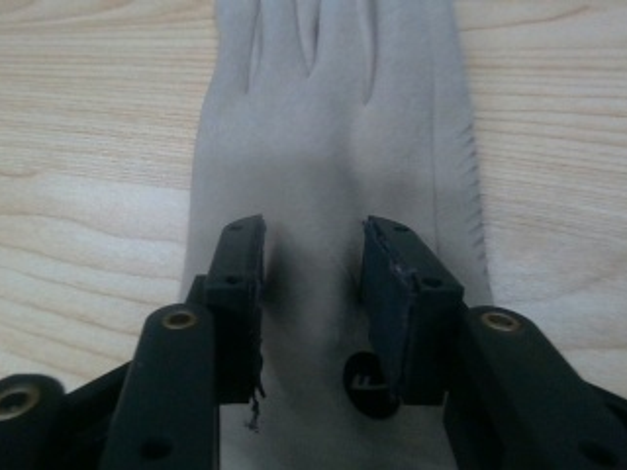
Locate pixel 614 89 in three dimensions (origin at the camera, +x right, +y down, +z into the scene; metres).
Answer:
(0.096, -0.047, 0.146)

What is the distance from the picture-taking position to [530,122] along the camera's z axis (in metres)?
0.14

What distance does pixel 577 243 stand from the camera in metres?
0.12

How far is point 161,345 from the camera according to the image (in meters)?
0.06

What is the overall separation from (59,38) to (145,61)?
0.05 meters

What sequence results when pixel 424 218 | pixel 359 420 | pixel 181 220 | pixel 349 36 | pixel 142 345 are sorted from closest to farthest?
pixel 142 345, pixel 359 420, pixel 424 218, pixel 181 220, pixel 349 36

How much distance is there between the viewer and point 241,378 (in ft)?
0.25

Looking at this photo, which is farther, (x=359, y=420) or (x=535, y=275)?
(x=535, y=275)

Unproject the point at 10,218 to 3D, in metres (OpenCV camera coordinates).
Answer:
(-0.102, -0.006, 0.134)

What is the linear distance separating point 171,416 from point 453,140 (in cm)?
11.8

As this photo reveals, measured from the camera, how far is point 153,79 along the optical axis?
159mm

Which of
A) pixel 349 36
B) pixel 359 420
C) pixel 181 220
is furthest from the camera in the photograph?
pixel 349 36

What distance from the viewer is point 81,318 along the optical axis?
11.8 cm

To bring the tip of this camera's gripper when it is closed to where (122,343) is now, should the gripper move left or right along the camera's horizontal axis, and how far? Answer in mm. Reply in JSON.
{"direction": "left", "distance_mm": 51}

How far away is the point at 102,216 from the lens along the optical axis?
0.437ft

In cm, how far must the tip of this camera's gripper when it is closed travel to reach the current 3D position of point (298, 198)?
1.6

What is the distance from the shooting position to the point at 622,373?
0.354ft

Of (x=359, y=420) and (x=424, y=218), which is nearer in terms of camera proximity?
(x=359, y=420)

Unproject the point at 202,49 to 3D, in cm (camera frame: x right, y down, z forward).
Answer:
(-4.4, -7.3, 16.5)

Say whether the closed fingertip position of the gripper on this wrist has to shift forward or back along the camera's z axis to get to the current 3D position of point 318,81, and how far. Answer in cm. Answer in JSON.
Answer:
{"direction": "forward", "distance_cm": 2.9}

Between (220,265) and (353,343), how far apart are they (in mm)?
35

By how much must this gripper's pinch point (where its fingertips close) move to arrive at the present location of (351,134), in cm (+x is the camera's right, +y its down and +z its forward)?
(1.3, -3.6, 1.4)

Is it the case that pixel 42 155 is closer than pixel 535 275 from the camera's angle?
No

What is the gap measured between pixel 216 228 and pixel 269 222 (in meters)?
0.02

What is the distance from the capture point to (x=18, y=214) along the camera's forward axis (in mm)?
135

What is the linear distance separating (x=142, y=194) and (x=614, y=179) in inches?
5.63

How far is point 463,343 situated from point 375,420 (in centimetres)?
2.8
